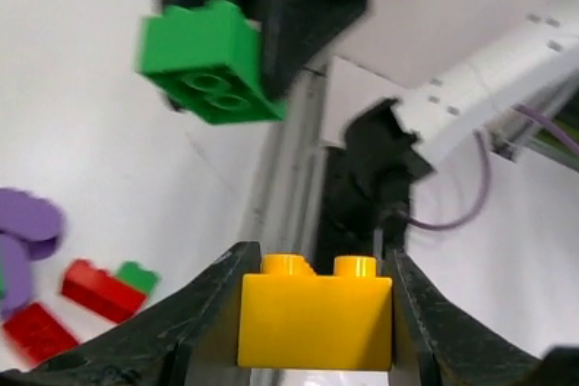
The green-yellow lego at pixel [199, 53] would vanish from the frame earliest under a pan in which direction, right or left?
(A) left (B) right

(B) right

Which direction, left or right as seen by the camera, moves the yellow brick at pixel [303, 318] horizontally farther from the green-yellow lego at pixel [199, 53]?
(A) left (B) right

(B) right

